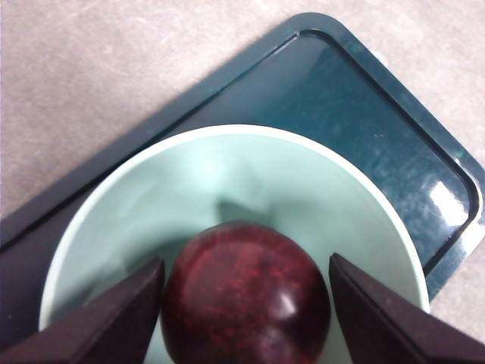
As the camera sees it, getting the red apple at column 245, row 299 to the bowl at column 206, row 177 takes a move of 0.7 in left, 1.4 in up and 1.8 in forward.
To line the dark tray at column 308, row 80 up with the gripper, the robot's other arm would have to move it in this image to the left.
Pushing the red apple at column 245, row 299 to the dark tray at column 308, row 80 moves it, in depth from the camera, farther
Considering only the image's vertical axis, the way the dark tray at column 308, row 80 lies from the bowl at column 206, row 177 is up.
